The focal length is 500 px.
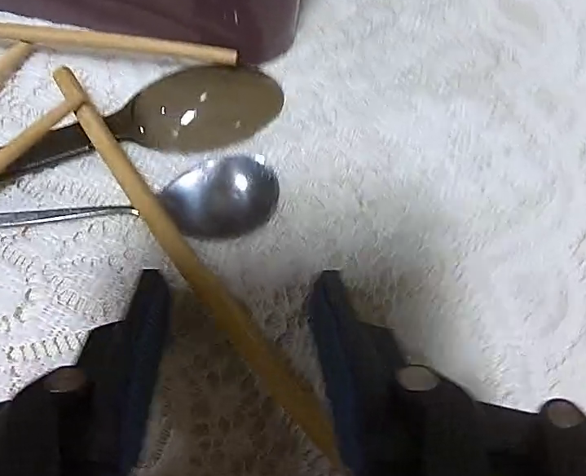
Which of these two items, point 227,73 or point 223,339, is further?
point 227,73

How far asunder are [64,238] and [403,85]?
119 mm

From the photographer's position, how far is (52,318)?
0.124 m

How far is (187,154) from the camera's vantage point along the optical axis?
147 millimetres

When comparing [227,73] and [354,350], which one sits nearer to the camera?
[354,350]

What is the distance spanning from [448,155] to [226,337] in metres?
0.088

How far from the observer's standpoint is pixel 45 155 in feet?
0.453

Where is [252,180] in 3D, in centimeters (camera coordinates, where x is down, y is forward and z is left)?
(-1.6, 13.7, 1.1)

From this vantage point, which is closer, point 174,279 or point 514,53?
point 174,279

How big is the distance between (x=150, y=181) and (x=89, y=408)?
0.082 metres

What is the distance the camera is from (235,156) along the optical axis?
0.472 feet

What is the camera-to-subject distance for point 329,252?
13.9 centimetres

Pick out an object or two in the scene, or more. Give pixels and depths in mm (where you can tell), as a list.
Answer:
- wooden chopstick (152, 208): 132 mm
- lace tablecloth (470, 90)
- steel spoon (222, 204): 136 mm
- brownish spoon (209, 114): 150 mm

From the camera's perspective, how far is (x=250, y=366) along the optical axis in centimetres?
12.3

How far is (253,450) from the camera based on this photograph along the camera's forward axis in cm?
11.7

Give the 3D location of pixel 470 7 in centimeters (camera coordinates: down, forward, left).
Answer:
(-9.1, 18.1, -7.5)

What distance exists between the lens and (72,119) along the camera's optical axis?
0.146 meters
